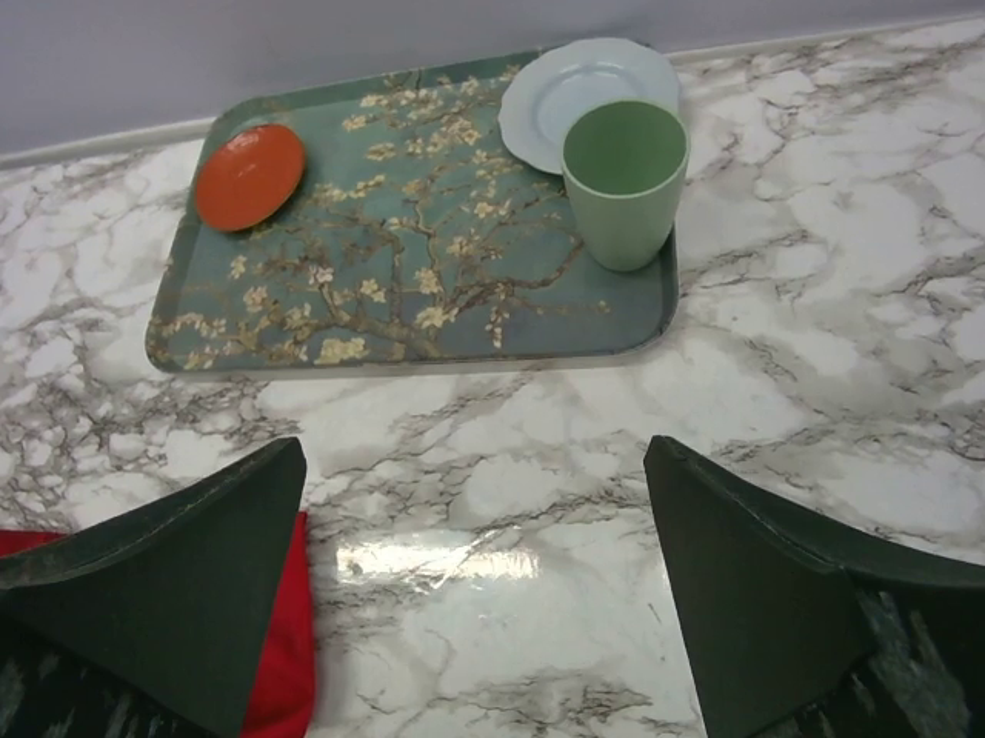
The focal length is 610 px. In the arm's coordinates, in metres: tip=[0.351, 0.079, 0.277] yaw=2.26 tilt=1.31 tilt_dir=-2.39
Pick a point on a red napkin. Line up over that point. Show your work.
Red napkin: at (282, 700)
Going straight down, the gripper lands at: (589, 570)
Offset right in the picture ≈ -0.195 m
Offset up in the picture ≈ -0.074 m
Picture right, in the arm's axes = (cos(yaw), sin(yaw)) = (cos(2.26), sin(2.26)) = (-0.636, 0.772)
Picture up, in the arm's axes = (-sin(yaw), cos(yaw)) = (-0.772, -0.636)
Move = offset right × picture right + offset up × picture up = -0.195 × (-0.636, 0.772) + (-0.074) × (-0.772, -0.636) = (0.181, -0.103) m
New position = tip + move = (0.351, 0.079) + (0.181, -0.103) = (0.532, -0.024) m
Distance to move = √(0.181² + (-0.103)²) = 0.208 m
Already lined up (within 0.02 m)? 0.208 ≥ 0.02, so no
